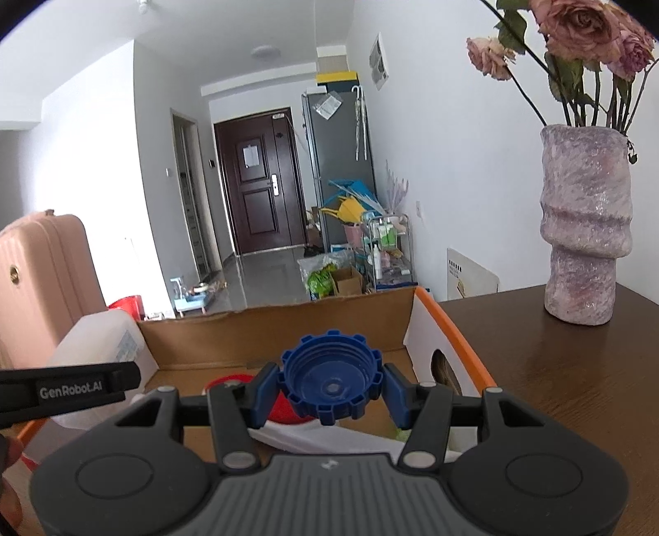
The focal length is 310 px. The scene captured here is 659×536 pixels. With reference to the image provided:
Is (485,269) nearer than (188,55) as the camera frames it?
Yes

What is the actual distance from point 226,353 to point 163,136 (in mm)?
3145

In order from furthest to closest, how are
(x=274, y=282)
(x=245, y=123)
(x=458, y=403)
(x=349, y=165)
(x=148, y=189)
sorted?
(x=245, y=123) > (x=274, y=282) > (x=349, y=165) > (x=148, y=189) > (x=458, y=403)

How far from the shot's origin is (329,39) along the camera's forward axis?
2467mm

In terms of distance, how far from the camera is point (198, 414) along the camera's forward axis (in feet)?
0.29

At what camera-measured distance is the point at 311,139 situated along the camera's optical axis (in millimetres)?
2523

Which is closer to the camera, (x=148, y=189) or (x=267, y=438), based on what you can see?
(x=267, y=438)

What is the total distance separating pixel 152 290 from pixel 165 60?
253.8 cm

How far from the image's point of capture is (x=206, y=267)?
3564mm

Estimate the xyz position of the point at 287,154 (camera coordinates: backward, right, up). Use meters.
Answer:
(-4.101, -0.640, 2.079)

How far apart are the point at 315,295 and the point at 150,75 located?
8.924 feet

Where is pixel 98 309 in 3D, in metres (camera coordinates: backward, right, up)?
(-0.371, -0.357, -0.018)

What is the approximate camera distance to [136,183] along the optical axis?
2.07 meters

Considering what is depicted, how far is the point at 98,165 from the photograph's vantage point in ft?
6.41

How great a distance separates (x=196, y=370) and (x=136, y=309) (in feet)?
8.38

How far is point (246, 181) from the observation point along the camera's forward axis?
4195 mm

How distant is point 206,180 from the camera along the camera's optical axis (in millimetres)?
3624

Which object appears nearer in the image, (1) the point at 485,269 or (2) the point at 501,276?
(2) the point at 501,276

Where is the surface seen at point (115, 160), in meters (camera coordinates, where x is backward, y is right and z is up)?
(-1.967, -1.864, 1.184)

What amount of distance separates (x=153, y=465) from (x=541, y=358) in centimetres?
32.8

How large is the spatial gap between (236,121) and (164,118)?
1625 millimetres

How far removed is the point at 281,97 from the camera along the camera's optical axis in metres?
3.72

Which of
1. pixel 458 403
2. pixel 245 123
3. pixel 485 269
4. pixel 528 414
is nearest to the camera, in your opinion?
pixel 528 414
